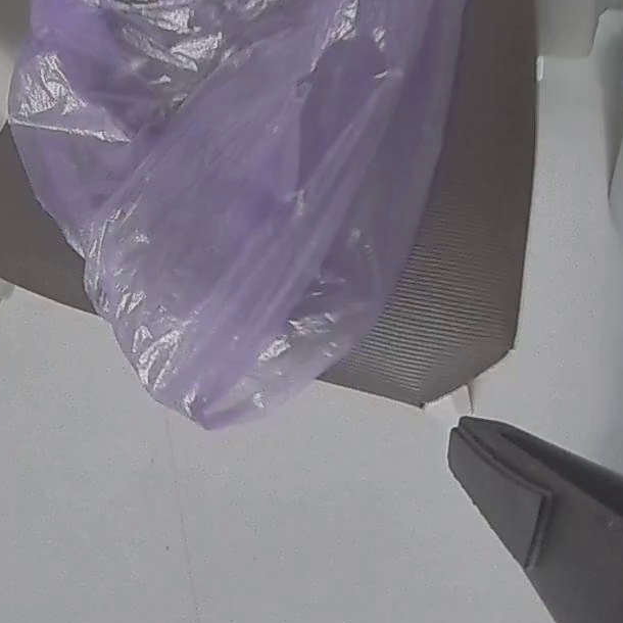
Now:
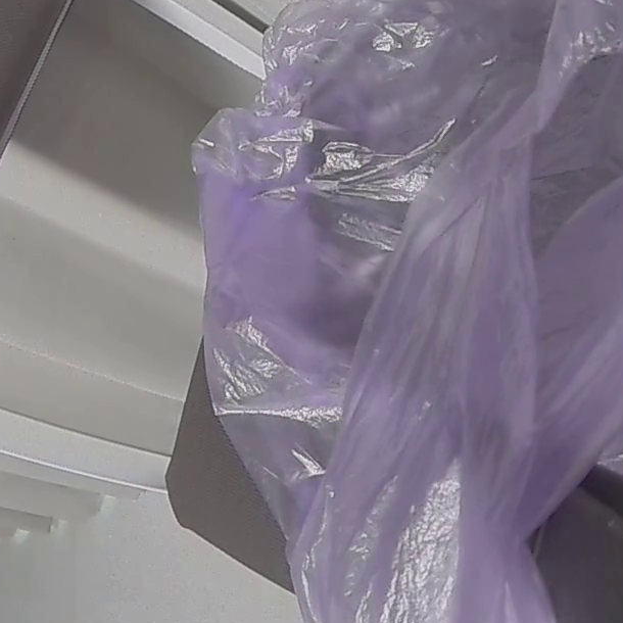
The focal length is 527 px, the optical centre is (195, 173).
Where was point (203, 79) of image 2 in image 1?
out of view
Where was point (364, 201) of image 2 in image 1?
[143, 22]
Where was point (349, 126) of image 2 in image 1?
out of view
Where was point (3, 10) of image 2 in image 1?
out of view
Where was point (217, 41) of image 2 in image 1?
out of view
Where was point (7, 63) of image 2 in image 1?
out of view
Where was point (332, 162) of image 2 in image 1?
out of view
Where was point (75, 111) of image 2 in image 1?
out of view
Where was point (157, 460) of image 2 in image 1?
out of view
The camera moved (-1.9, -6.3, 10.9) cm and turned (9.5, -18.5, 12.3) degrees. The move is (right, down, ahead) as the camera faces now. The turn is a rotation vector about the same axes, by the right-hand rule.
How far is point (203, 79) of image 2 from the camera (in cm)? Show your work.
Same point in image 1: out of view, so can't triangulate
Depth ≈ 47.7 cm
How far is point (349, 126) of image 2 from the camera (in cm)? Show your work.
Same point in image 1: out of view, so can't triangulate
Depth ≈ 26.6 cm
